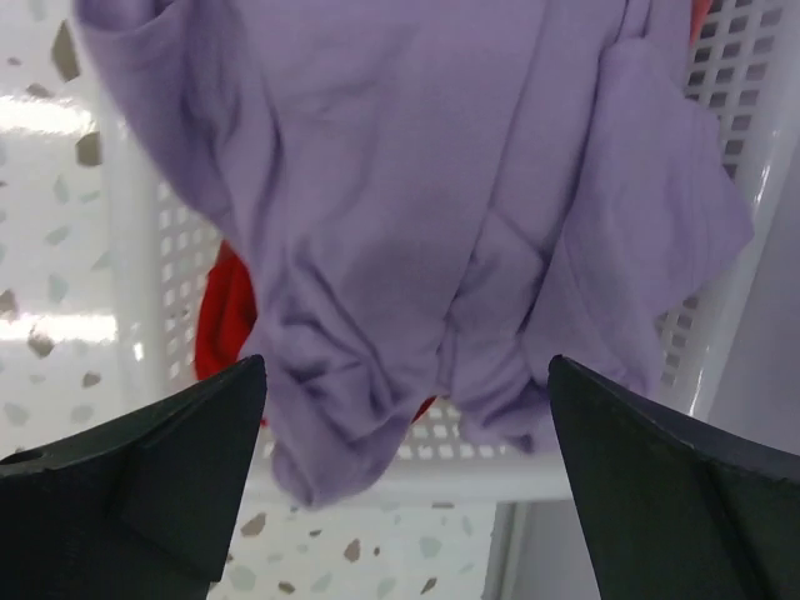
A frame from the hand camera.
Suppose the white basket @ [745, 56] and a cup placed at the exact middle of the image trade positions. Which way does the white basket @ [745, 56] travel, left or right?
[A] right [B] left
B

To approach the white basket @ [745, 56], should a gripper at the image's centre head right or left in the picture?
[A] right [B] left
A

